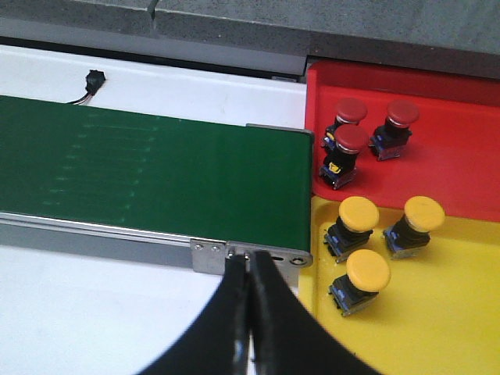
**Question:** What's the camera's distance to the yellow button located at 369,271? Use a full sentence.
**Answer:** The yellow button located at 369,271 appears at a camera distance of 33.2 cm.

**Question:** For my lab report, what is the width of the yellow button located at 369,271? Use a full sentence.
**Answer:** To grasp the yellow button located at 369,271, the gripper must open about 3.6 cm.

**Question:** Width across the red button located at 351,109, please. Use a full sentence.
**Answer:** To grasp the red button located at 351,109, the gripper must open about 3.6 cm.

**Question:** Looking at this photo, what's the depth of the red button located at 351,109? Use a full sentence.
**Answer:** The camera is separated from the red button located at 351,109 by 45.3 cm.

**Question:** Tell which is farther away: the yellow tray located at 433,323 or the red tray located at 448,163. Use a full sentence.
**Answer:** Of the yellow tray located at 433,323 and the red tray located at 448,163, the one sitting further away is the red tray.

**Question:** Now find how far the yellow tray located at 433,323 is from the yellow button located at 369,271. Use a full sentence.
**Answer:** The 3D distance between the yellow button located at 369,271 and the yellow tray located at 433,323 comes to 11.2 cm.

